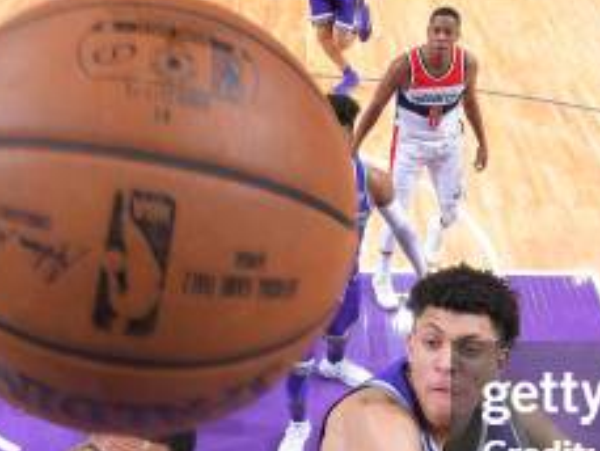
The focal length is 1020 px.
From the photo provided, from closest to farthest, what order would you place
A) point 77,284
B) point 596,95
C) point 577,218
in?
point 77,284 → point 577,218 → point 596,95

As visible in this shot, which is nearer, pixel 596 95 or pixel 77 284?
pixel 77 284

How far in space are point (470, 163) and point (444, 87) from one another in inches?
65.5

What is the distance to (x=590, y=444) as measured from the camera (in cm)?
426

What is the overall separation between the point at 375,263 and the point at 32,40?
402 cm

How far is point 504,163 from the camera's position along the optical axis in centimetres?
649

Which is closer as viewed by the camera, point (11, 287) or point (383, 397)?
point (11, 287)

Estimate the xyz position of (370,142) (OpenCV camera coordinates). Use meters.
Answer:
(0.47, -0.54, 6.70)

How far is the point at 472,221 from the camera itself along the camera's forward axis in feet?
19.1

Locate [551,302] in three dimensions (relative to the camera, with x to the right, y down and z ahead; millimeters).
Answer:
(1256, 387, 5073)

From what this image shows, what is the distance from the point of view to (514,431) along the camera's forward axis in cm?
256

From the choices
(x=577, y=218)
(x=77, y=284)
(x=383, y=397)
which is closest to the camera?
(x=77, y=284)

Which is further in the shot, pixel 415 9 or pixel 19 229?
pixel 415 9

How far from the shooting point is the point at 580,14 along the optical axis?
9069 millimetres

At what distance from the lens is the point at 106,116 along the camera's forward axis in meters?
1.48

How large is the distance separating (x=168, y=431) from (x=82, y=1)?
708 mm

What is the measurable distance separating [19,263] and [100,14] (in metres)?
0.42

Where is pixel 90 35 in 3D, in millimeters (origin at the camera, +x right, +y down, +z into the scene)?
(-321, -291, 1569)

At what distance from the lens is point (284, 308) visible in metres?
1.59

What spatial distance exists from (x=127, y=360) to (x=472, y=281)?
50.9 inches

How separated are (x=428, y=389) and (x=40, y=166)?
1.15 meters

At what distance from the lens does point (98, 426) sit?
5.26ft

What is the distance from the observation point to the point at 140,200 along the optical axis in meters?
1.44
